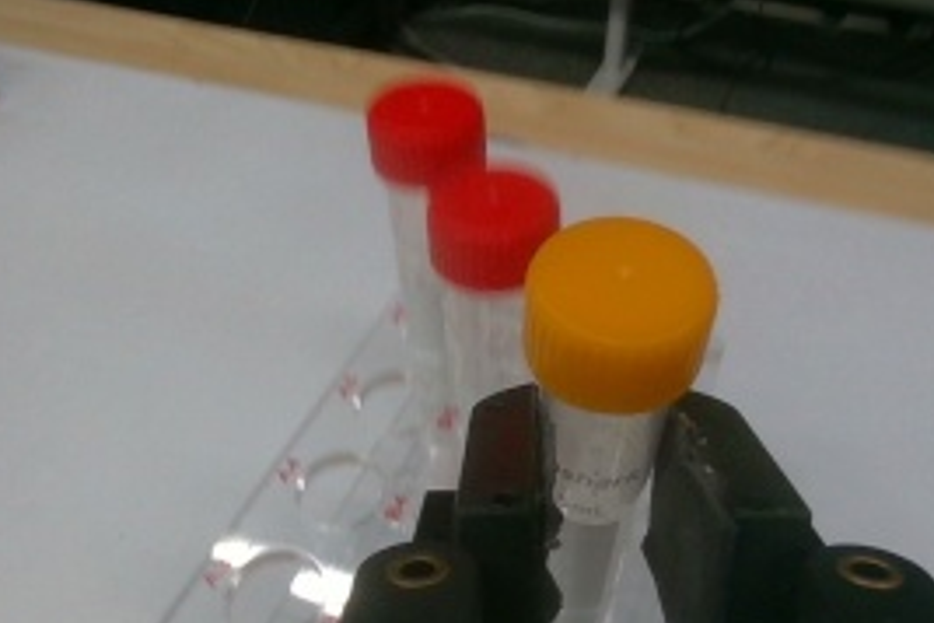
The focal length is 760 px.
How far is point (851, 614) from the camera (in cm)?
6.4
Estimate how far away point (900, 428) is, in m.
0.252
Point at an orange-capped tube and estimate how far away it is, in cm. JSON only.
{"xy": [620, 281], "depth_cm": 6.8}
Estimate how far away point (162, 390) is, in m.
0.256
